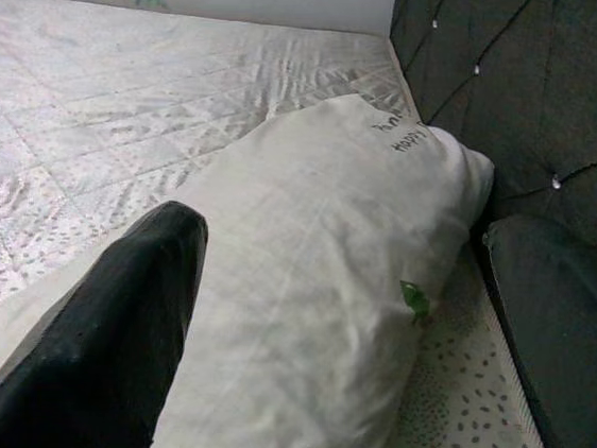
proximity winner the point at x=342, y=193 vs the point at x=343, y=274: the point at x=343, y=274
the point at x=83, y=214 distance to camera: 0.608 m
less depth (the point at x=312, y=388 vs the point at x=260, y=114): the point at x=312, y=388
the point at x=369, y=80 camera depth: 1.002 m
